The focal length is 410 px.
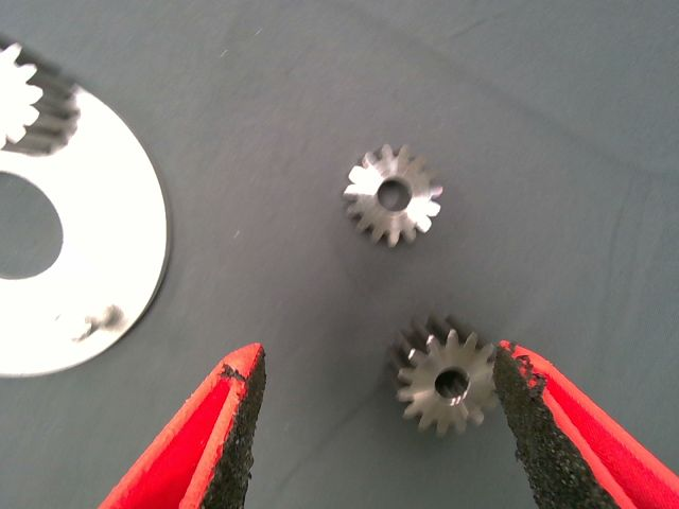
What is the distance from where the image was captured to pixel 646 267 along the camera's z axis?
0.217 meters

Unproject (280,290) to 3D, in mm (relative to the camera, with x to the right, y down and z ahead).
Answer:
(-33, 21, 206)

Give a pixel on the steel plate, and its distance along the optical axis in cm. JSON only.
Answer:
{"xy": [107, 213], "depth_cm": 18.6}

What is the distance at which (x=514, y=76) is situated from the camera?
0.646ft

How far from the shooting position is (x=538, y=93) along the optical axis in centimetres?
19.9

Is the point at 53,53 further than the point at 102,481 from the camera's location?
No

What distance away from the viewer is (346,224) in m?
0.204

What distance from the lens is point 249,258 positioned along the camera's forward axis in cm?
20.2

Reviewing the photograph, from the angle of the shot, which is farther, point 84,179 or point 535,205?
point 535,205

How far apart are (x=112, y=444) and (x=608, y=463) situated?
0.225 m

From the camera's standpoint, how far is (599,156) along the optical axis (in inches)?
8.11

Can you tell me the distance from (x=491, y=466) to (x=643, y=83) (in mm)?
217

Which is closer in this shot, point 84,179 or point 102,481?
point 84,179

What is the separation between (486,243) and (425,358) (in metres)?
0.067

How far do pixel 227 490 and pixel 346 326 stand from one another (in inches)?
5.70

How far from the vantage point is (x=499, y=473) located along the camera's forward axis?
227 mm

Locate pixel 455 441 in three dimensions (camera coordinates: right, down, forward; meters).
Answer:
(0.060, 0.106, 0.222)

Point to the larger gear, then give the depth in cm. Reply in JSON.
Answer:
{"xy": [452, 382], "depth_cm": 20.3}

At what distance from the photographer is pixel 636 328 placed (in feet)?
0.723
